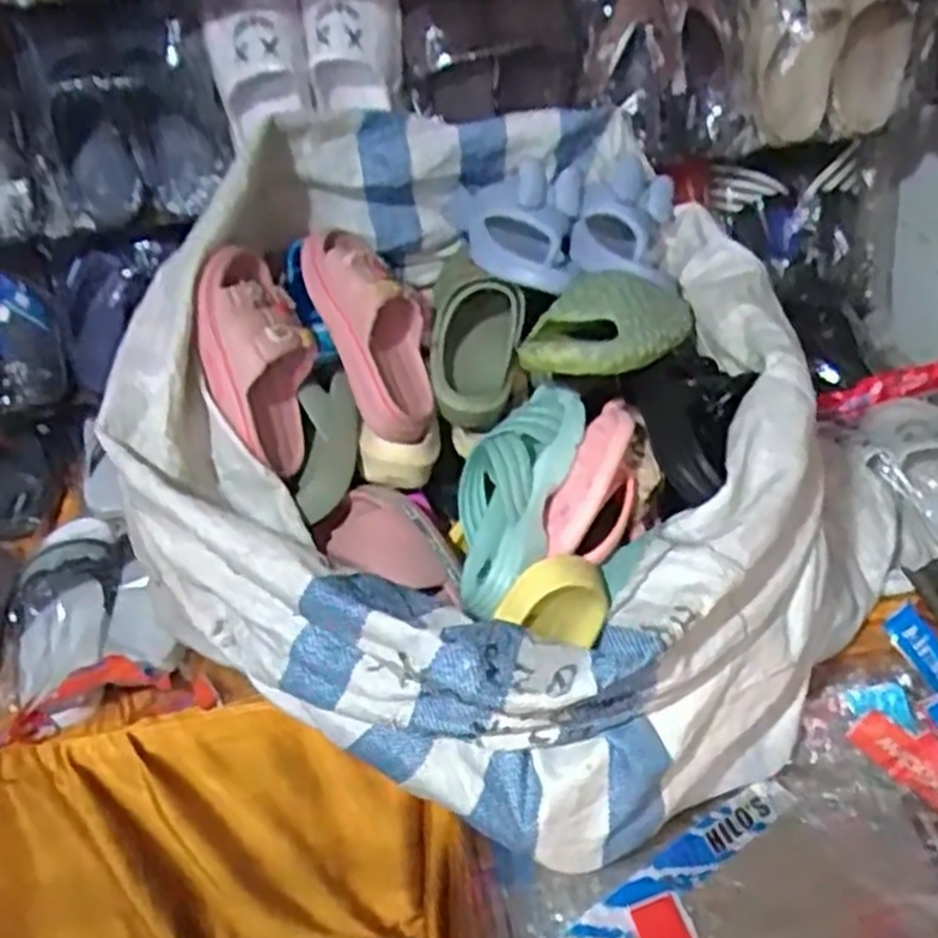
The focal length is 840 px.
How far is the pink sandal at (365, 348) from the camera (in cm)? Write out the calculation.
Edges: (334, 230), (423, 436)
True span ≈ 22.8 cm
Span in the image = √((423 - 334)² + (436 - 230)²) = 224 px
Depth = focal length × true span / span in the image = 840 × 22.8 / 224 = 85.5 cm
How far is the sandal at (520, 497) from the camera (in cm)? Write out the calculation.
Edges: (550, 384), (478, 618)
True span ≈ 22.9 cm
Span in the image = √((550 - 478)² + (618 - 384)²) = 245 px
Depth = focal length × true span / span in the image = 840 × 22.9 / 245 = 78.5 cm
